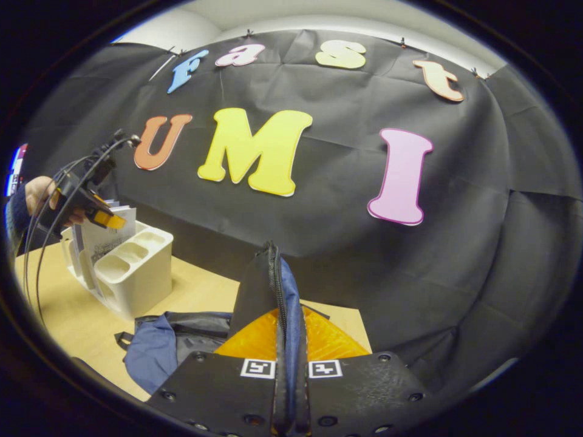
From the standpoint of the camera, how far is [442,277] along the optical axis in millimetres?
449

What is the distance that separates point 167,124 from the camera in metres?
0.640

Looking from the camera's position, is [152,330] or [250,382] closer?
[250,382]

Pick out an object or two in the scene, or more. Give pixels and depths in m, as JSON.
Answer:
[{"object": "schoolbag", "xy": [171, 346], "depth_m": 0.252}]

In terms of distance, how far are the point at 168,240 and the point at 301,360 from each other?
0.485 m

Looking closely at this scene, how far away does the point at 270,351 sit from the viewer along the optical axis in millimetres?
75

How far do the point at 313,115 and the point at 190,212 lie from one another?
543mm

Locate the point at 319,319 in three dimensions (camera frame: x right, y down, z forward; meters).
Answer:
(0.019, 0.074, 0.113)

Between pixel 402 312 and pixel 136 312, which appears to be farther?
pixel 402 312

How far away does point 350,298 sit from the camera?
574 mm

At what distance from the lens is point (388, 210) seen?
1.562 feet

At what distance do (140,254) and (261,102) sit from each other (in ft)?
2.074

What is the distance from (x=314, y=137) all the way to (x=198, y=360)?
596mm

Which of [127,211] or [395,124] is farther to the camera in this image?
[395,124]

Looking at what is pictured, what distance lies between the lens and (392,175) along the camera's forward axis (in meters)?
0.469

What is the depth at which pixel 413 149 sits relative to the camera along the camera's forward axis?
0.447m

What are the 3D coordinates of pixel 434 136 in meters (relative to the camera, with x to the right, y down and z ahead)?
(0.422, -0.290, 0.431)

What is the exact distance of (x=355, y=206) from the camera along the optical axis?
51.0 cm
